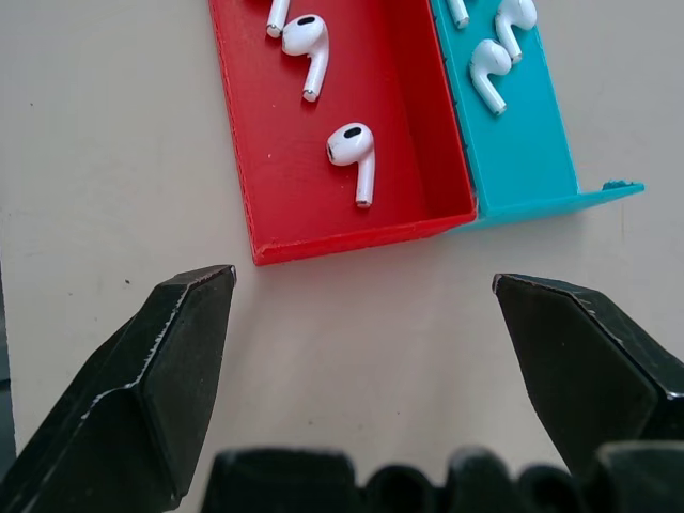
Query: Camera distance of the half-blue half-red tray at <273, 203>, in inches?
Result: 5.8 in.
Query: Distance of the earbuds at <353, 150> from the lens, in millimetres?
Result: Around 148 mm.
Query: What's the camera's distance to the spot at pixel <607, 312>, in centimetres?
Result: It's about 7.0 cm away.
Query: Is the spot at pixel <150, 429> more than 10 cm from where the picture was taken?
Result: No.
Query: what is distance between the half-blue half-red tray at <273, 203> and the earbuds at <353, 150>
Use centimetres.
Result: Close to 3.4 cm.
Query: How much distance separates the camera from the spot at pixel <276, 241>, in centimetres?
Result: That's 14.4 cm.
